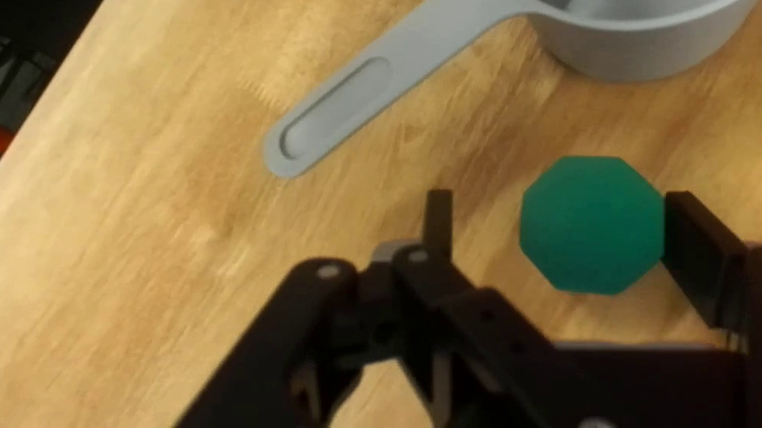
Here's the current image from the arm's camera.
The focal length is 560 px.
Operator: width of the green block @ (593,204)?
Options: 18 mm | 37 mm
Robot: 37 mm
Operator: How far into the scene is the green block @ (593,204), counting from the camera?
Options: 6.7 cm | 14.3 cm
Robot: 14.3 cm
